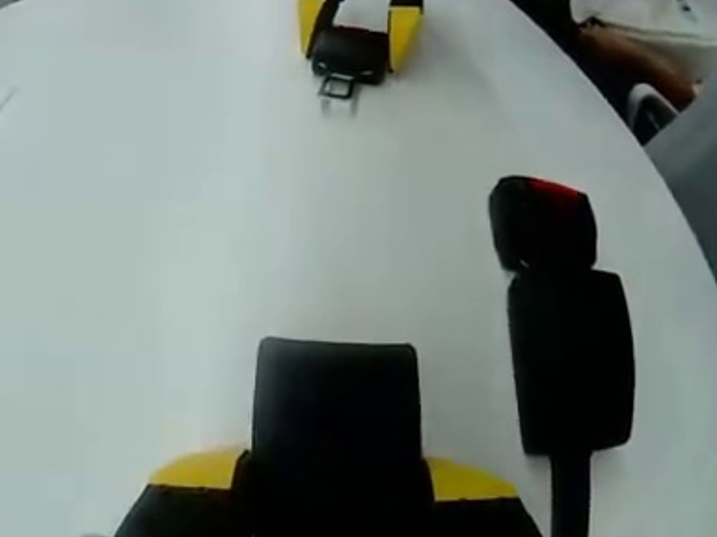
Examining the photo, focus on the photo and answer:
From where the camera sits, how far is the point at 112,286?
15.0cm

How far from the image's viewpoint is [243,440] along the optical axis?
0.127m

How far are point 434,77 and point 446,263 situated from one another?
0.576 feet

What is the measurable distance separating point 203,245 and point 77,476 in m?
0.114

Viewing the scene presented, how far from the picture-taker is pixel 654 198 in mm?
249

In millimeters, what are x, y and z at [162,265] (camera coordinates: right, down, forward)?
(-86, -1, 159)

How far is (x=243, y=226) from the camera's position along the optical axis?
0.176 m

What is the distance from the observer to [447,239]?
189mm

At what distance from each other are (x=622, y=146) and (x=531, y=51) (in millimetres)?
155

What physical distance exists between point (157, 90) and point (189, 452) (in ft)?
0.769

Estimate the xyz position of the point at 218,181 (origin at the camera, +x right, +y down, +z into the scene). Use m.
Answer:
(-0.071, -0.044, 0.189)

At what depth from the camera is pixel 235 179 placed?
7.53 inches

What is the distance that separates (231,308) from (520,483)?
0.449 feet

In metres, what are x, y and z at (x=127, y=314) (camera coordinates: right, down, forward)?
(-0.096, 0.019, 0.144)

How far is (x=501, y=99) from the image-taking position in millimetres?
276

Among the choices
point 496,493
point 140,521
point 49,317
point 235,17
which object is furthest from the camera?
point 235,17

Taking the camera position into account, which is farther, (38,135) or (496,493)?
(38,135)

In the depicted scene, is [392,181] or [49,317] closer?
[49,317]

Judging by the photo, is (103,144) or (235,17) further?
(235,17)

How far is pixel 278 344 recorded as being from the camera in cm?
12.1

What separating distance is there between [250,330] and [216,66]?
0.696 feet

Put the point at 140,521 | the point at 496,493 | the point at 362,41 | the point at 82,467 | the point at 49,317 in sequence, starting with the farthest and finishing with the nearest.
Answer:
1. the point at 362,41
2. the point at 49,317
3. the point at 82,467
4. the point at 496,493
5. the point at 140,521

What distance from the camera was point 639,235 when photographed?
22.0cm
